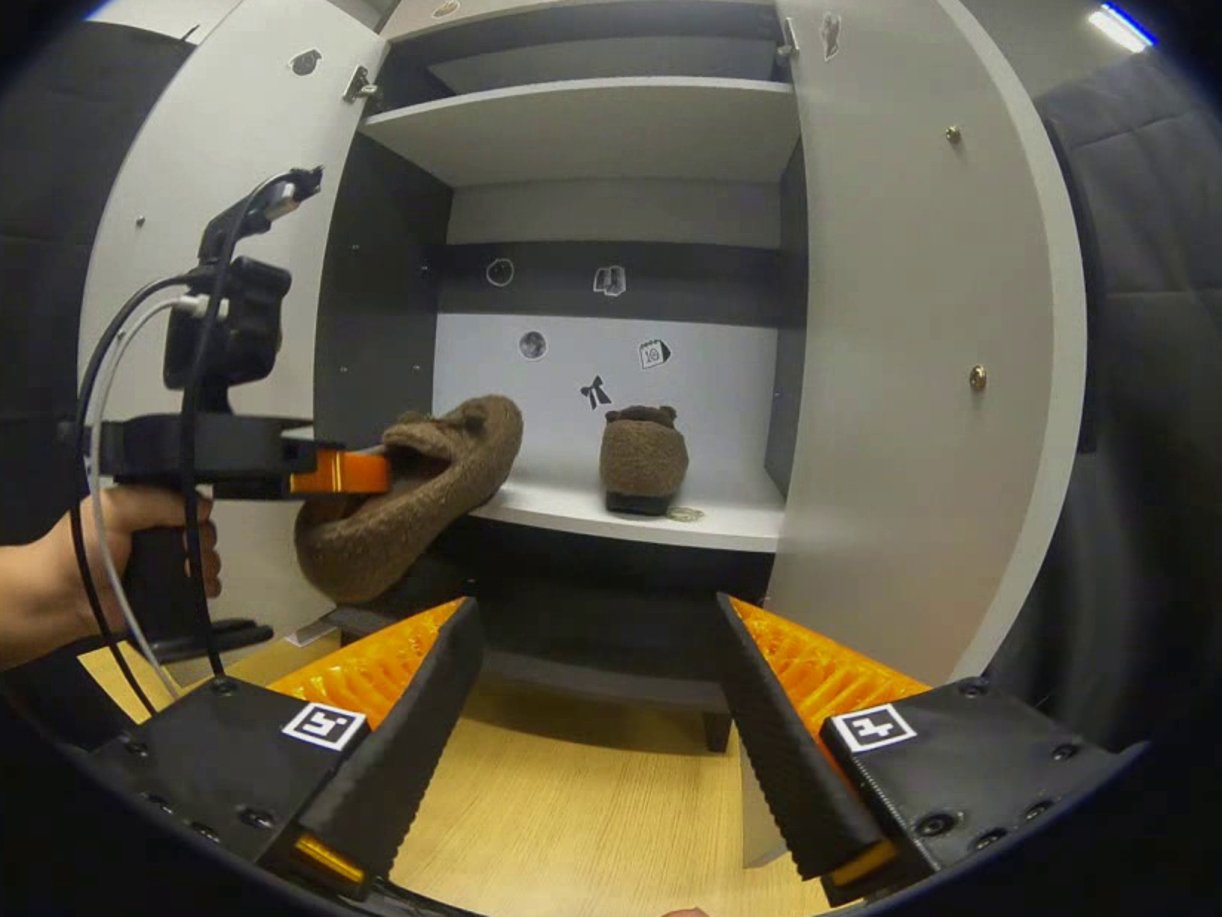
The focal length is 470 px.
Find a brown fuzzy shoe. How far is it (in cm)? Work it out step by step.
Location: (639, 453)
Edges: (599, 460), (687, 460)
Span in pixels = 687 − 599 = 88 px
True span ≈ 7.6 cm
Depth = focal length × true span / span in pixels = 470 × 7.6 / 88 = 40.6 cm
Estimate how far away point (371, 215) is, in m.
0.477
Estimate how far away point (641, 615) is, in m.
0.510
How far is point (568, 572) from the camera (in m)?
0.612
